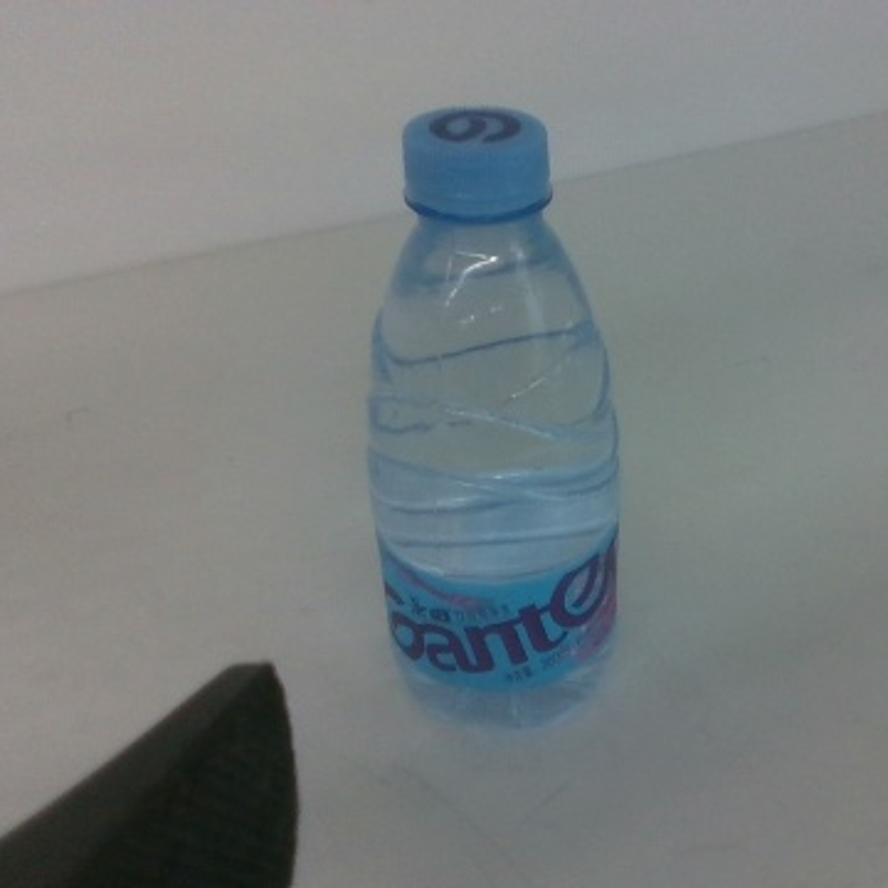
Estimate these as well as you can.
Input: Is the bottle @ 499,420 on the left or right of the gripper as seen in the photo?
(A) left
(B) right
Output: A
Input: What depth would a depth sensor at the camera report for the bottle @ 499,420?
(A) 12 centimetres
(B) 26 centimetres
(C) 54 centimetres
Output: B
